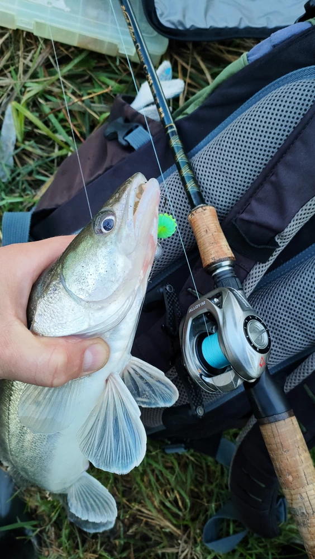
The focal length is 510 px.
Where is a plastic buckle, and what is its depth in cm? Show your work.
Location: (120, 130)
Endpoints: (104, 136), (140, 124)
Size in pixels = sqrt((140 - 104)**2 + (136 - 124)**2) = 38 px
Physical size ~ 3.6 cm
Depth = focal length * physical size / size in pixels = 510 * 3.6 / 38 = 48.3 cm
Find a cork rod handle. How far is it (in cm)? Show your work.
Location: (209, 236)
Endpoints: (199, 206), (218, 262)
Size in pixels = sqrt((218 - 199)**2 + (262 - 206)**2) = 59 px
Physical size ~ 4.5 cm
Depth = focal length * physical size / size in pixels = 510 * 4.5 / 59 = 38.9 cm
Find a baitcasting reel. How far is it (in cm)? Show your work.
Location: (224, 341)
Endpoints: (220, 287), (227, 391)
Size in pixels = sqrt((227 - 220)**2 + (391 - 287)**2) = 104 px
Physical size ~ 7.2 cm
Depth = focal length * physical size / size in pixels = 510 * 7.2 / 104 = 35.3 cm
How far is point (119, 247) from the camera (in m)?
0.346
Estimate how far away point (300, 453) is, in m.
0.372
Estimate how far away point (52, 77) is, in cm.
62.2
